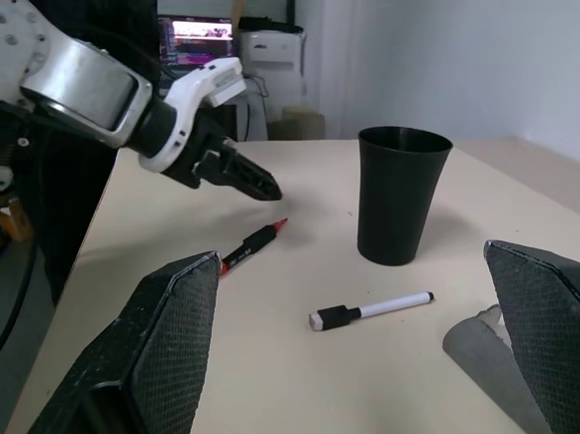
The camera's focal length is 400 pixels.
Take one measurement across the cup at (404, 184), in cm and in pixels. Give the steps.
True size ≈ 12.9 cm
Edges: (403, 265), (406, 128)
Size in the image = √((406 − 403)² + (265 − 128)²) = 137 px
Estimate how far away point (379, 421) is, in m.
0.23
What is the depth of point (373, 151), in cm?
31.5
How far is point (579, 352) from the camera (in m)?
0.07
